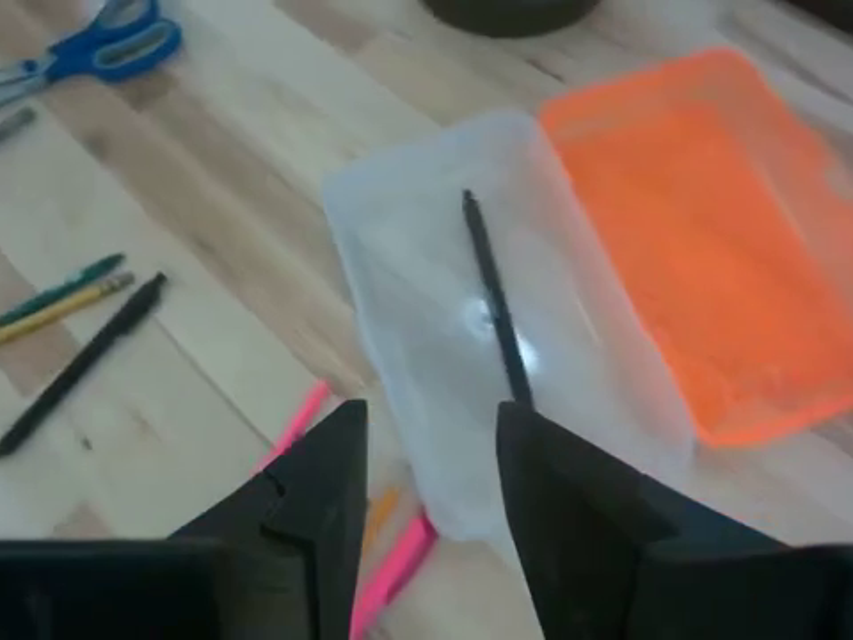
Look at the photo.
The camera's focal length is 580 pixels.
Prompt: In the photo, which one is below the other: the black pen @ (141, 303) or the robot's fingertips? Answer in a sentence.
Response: The robot's fingertips appear below the black pen @ (141, 303) in the photo.

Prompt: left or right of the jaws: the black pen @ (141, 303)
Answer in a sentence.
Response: From the hand's current position, the black pen @ (141, 303) is to the left.

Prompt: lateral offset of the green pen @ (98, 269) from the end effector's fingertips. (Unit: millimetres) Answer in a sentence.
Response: The side-to-side move that centers the gripper on the green pen @ (98, 269) is 190 mm to the left.

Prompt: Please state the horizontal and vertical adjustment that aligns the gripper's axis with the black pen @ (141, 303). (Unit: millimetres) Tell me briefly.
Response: Go 157 mm to the left and 57 mm down.

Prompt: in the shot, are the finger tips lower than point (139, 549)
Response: No.

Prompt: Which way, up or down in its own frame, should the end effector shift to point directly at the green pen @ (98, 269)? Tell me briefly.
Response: Move the gripper down.

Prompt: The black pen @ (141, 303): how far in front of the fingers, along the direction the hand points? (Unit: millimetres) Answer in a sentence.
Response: The axial distance from the jaws to the black pen @ (141, 303) is 240 mm.

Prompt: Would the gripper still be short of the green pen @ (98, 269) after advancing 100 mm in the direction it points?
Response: Yes.

